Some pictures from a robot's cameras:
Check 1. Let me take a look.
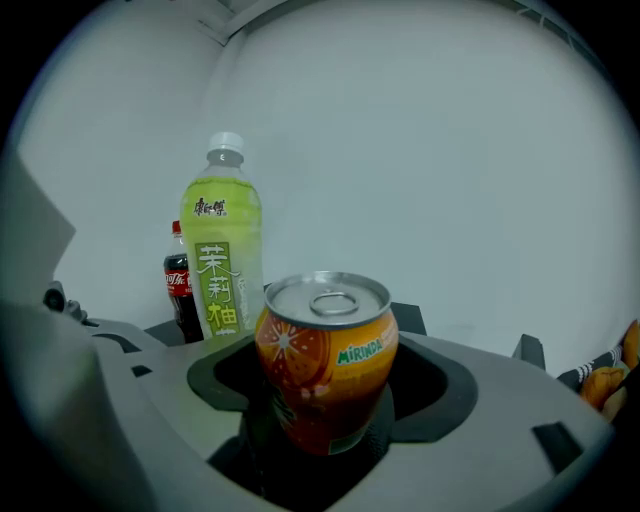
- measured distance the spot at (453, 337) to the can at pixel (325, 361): 48 centimetres.
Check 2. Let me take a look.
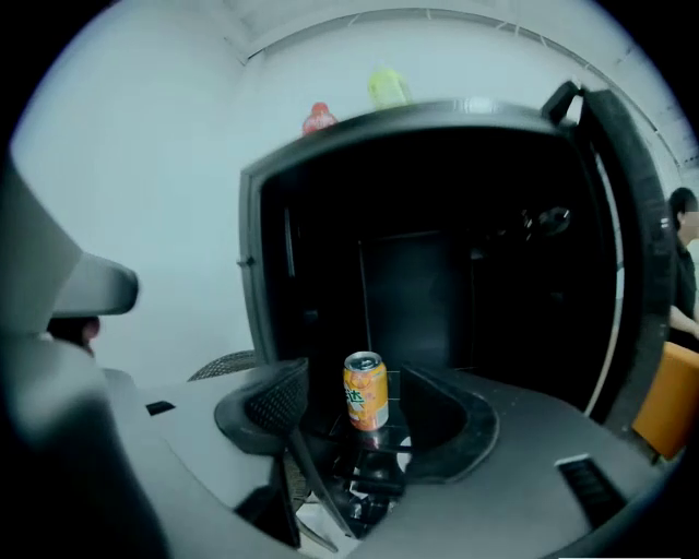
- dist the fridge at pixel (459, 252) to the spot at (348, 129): 37 centimetres.
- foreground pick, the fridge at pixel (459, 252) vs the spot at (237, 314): The fridge at pixel (459, 252).
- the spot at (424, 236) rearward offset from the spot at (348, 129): 28 centimetres.
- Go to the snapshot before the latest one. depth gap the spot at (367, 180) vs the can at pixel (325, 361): 29 centimetres.
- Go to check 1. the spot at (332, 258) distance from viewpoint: 40 centimetres.
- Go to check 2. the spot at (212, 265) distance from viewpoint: 56 centimetres.
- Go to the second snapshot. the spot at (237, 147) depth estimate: 57 centimetres.
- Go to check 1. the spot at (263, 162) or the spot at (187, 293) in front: The spot at (187, 293).
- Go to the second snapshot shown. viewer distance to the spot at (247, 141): 57 centimetres.
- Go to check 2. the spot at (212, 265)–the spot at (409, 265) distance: 74 centimetres.
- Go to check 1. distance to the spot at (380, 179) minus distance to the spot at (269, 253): -16 centimetres.
